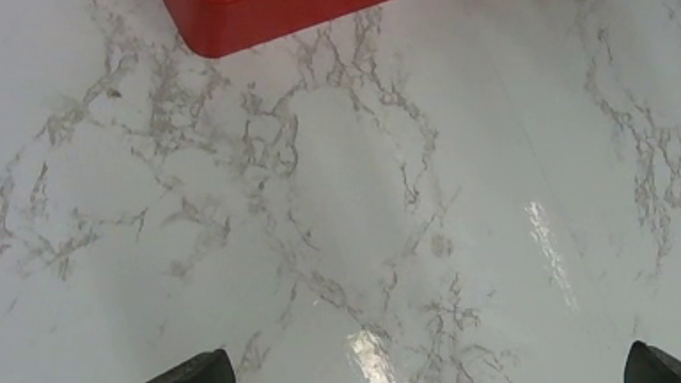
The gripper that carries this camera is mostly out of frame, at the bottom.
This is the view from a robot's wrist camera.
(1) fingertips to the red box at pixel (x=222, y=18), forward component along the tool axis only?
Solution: 208 millimeters.
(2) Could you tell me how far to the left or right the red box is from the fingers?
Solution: 92 millimeters left to line up with the red box.
